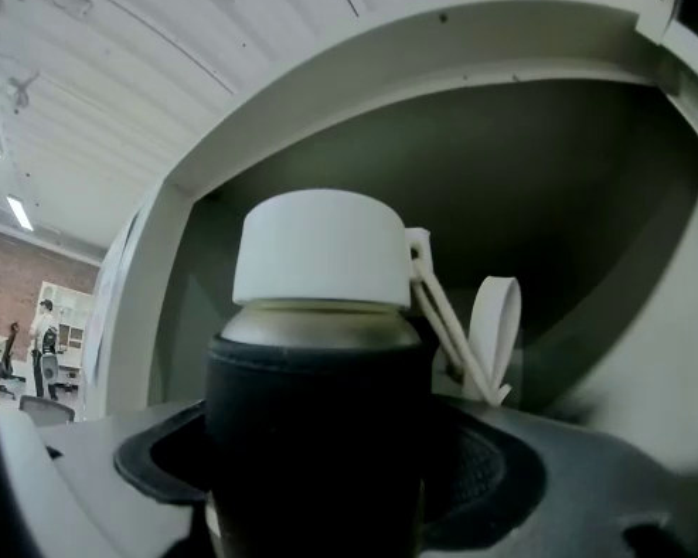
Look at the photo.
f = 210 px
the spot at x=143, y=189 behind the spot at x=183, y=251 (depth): 130.2 cm
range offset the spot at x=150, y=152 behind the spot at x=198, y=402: 100.1 cm
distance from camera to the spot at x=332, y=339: 7.7 cm
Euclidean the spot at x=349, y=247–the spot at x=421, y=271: 4.8 cm
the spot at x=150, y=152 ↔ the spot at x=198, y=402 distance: 201.6 cm
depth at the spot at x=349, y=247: 8.7 cm
